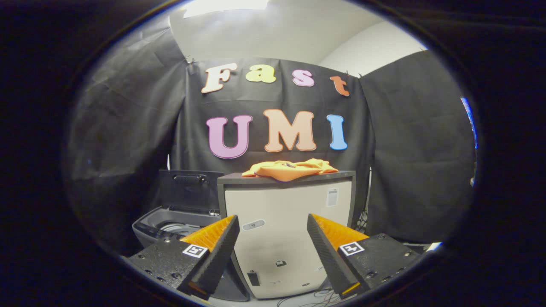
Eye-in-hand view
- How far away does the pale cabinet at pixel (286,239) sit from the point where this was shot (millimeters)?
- Approximately 333 millimeters
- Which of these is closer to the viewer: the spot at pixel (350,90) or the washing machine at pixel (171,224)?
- The washing machine at pixel (171,224)
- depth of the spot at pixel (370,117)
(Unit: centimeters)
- Approximately 100.9 centimeters
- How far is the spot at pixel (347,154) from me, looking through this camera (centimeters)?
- Approximately 94.9 centimeters
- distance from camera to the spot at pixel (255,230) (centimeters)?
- Approximately 32.0 centimeters
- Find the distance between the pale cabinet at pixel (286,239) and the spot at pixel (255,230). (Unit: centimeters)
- Approximately 9.4 centimeters
